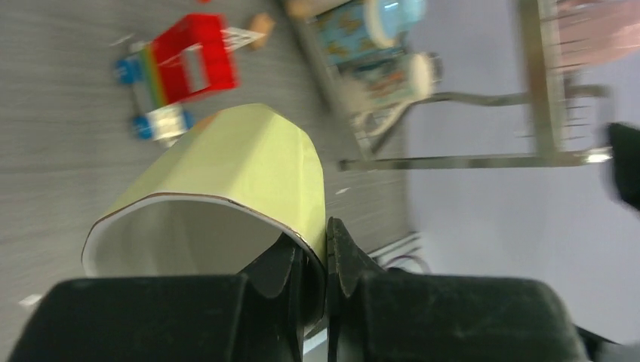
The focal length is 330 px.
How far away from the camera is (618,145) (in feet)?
0.878

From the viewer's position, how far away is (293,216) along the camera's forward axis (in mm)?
107

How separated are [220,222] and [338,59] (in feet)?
1.454

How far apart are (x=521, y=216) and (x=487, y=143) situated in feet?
0.613

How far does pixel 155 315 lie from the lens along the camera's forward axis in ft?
0.103

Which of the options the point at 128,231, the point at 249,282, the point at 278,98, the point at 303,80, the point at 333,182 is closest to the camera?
the point at 249,282

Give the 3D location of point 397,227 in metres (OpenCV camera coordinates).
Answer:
(0.204, 0.116, 0.858)

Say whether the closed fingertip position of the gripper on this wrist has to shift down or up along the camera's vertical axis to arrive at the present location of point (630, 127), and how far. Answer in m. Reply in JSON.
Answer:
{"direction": "up", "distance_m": 0.063}

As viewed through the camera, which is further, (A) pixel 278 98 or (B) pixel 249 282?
(A) pixel 278 98

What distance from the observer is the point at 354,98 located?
57.0 cm

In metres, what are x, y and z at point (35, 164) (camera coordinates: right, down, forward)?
(-0.281, -0.019, 0.319)

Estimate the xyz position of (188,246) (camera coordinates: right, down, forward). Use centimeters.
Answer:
(-6.3, 3.0, 15.5)

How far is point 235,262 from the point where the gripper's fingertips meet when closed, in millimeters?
46

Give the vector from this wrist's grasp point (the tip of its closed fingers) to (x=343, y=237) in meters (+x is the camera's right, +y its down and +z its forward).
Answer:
(0.010, 0.001, -0.037)

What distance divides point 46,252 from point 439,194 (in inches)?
31.55

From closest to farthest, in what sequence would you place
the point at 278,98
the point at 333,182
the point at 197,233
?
the point at 197,233 < the point at 278,98 < the point at 333,182

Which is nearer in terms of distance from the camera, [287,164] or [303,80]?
[287,164]

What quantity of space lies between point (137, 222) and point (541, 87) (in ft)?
1.443

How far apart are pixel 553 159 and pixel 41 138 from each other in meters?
0.597

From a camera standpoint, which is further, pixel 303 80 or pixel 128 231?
pixel 303 80

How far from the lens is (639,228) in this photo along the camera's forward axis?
61.8cm

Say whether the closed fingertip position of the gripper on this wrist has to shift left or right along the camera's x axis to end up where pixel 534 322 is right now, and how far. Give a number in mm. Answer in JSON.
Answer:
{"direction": "right", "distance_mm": 23}

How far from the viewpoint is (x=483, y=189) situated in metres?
0.791

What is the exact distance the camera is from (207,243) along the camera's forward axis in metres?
0.160

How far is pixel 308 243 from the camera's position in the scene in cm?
10.2

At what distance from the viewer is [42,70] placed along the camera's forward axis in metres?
0.322

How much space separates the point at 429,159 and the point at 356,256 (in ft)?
1.605
